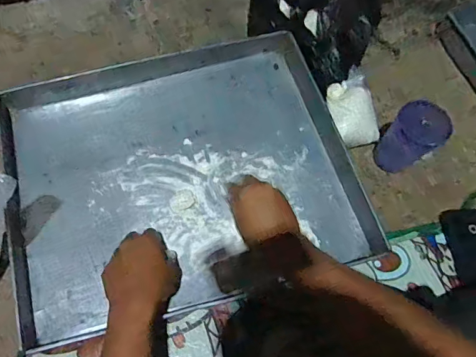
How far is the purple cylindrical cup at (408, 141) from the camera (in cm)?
62.6
